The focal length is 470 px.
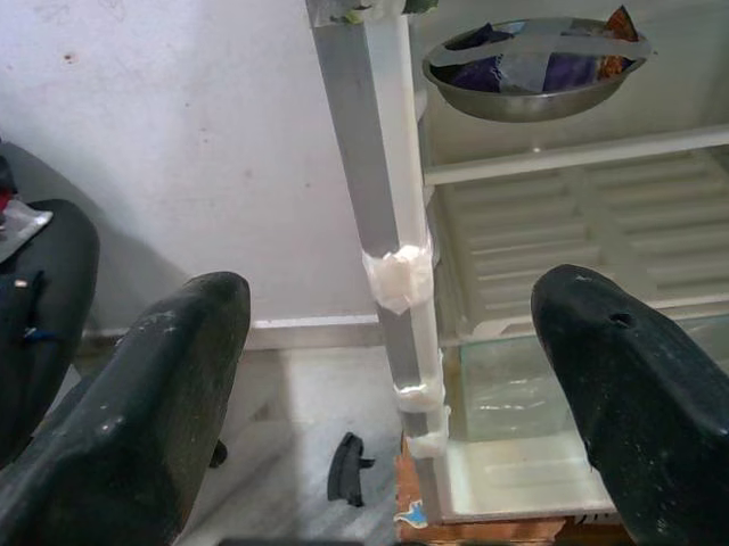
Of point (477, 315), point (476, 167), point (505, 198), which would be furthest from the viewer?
point (505, 198)

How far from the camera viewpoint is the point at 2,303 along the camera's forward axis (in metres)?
0.51

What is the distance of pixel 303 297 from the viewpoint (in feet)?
2.96

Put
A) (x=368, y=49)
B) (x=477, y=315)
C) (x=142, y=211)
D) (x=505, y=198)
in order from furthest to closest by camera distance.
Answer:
(x=142, y=211) → (x=505, y=198) → (x=477, y=315) → (x=368, y=49)

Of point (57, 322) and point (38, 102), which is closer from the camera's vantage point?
point (57, 322)

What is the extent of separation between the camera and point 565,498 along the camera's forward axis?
506mm

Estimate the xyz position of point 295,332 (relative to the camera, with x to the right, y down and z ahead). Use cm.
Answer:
(-15.1, 12.5, 96.1)

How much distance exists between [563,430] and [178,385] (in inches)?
22.54

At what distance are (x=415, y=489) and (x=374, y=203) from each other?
475 millimetres

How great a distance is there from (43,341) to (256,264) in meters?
0.38

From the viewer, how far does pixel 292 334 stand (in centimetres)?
96.7

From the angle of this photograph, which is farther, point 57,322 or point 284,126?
point 284,126

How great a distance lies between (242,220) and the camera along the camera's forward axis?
0.79m

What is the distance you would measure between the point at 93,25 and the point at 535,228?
59.4cm

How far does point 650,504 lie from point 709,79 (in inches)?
23.44

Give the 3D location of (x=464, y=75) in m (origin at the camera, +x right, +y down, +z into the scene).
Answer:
(0.072, -0.149, 0.349)

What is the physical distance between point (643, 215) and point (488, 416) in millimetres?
268

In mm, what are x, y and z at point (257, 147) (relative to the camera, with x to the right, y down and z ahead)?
(-165, -187, 692)

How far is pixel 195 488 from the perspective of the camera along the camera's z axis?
73 mm

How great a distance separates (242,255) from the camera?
0.83 metres

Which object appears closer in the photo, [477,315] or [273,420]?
[477,315]

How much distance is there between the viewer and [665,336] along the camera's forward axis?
66mm

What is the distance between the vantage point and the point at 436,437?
1.252 feet
